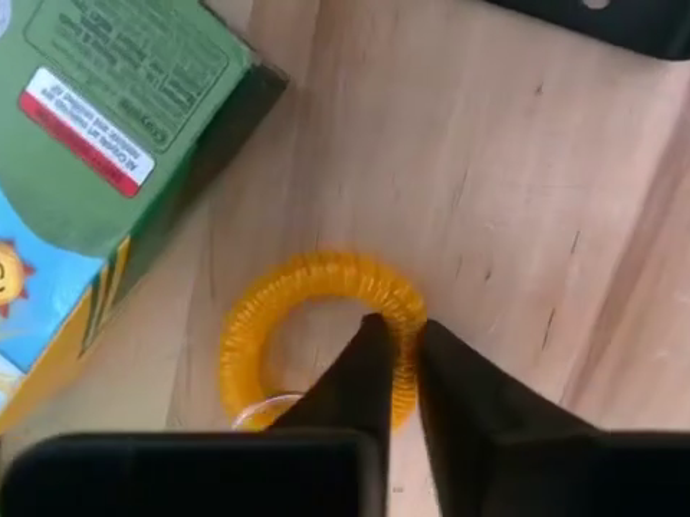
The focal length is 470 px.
Relative to the camera, point (643, 224) sits at a depth of 91 millimetres.
Point (263, 204) has a depth from the camera of 100 millimetres.
The photo places point (436, 369) at a depth of 80 millimetres.
Seen from the camera, point (292, 115) lies at a depth of 95 millimetres.
Looking at point (526, 155) and point (35, 52), the one further back is point (526, 155).
Taking depth into account, point (263, 204) and point (59, 349) are 48 millimetres apart.
